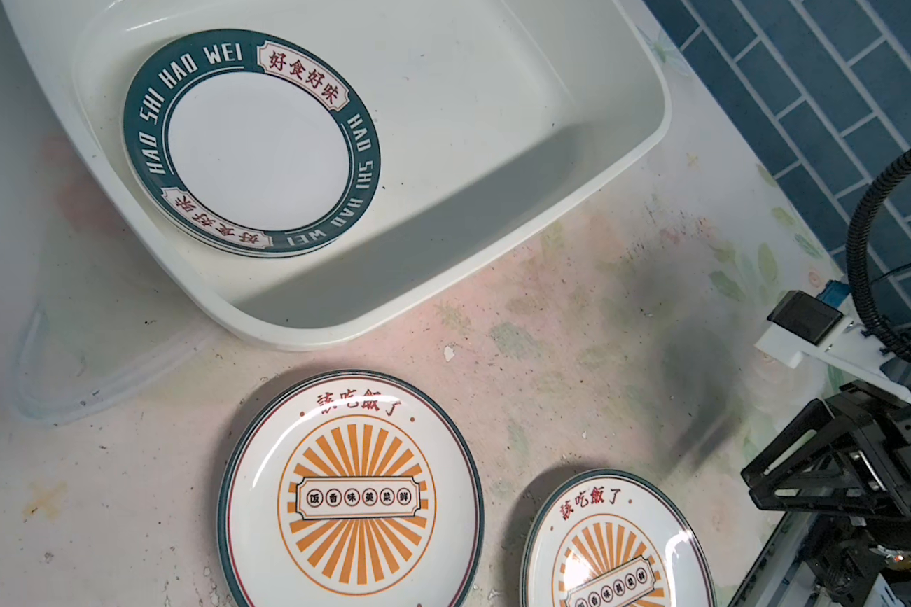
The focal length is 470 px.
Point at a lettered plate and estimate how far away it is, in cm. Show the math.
Pixel: (349, 516)
Opposite edges: (219, 509), (481, 534)
Apparent span = √((481 - 219)² + (534 - 509)²) = 263 px
Real span ≈ 17.8 cm
Depth = focal length × real span / apparent span = 470 × 17.8 / 263 = 31.8 cm
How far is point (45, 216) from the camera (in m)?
0.314
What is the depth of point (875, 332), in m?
0.323
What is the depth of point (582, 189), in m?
0.348
